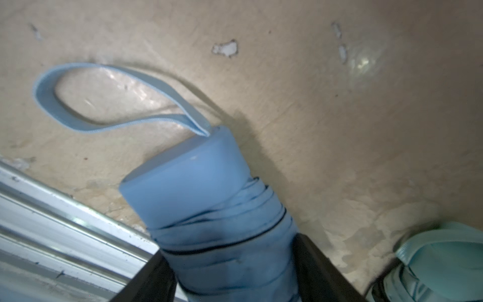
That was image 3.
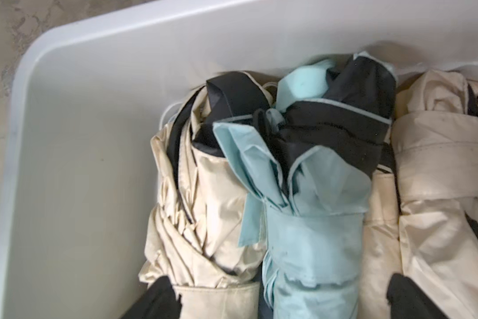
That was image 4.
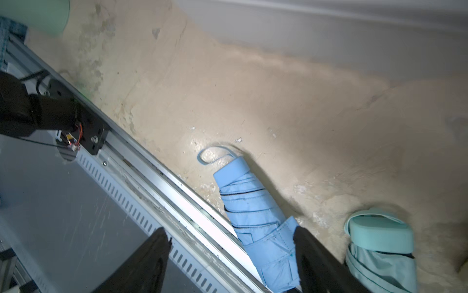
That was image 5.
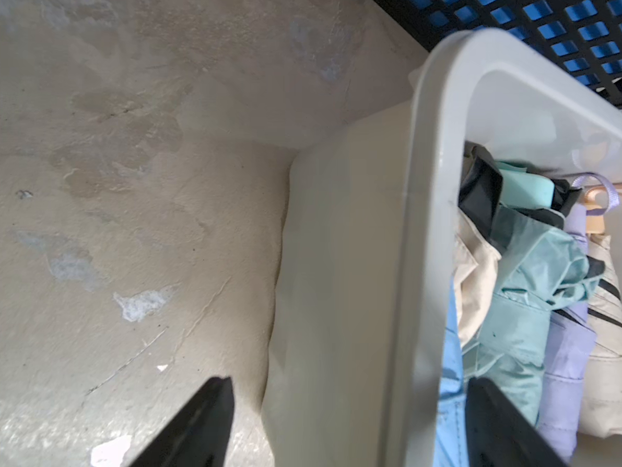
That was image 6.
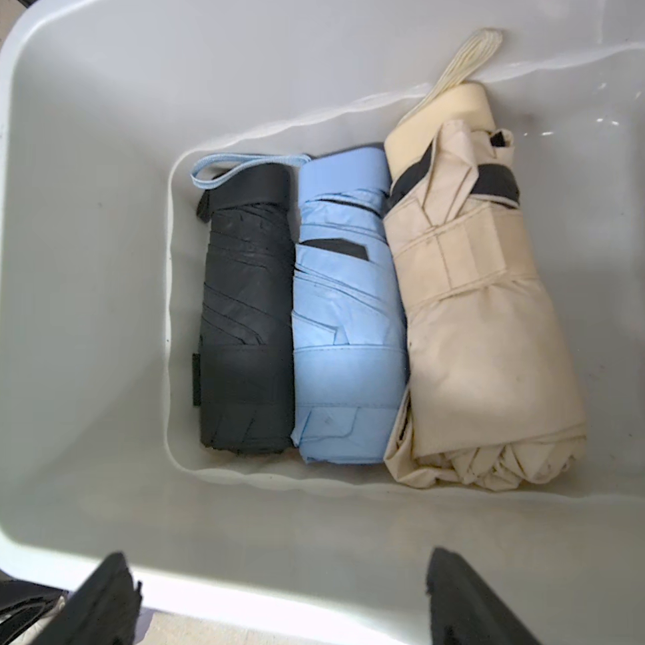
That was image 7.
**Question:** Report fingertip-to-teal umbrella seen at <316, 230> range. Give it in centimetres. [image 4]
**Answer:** The teal umbrella seen at <316, 230> is 5.7 centimetres away.

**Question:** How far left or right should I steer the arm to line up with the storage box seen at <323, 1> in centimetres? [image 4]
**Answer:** Roughly 1.7 centimetres right for the storage box seen at <323, 1>.

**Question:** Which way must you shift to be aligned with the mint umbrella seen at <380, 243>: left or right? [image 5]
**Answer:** For the mint umbrella seen at <380, 243>, it's right.

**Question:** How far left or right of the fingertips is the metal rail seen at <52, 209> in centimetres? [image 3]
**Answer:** Best guess: 11.0 centimetres left.

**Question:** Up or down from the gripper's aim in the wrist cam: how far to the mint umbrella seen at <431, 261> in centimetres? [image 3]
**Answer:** Just 2.0 centimetres down.

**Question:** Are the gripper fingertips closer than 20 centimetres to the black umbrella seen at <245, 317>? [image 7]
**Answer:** yes

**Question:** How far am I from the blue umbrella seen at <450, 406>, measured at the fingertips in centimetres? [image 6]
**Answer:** approx 6.3 centimetres

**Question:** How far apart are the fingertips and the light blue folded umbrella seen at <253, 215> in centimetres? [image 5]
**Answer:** That's about 12.0 centimetres.

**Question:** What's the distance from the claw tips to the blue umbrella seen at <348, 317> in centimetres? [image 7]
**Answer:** Approximately 15.0 centimetres.

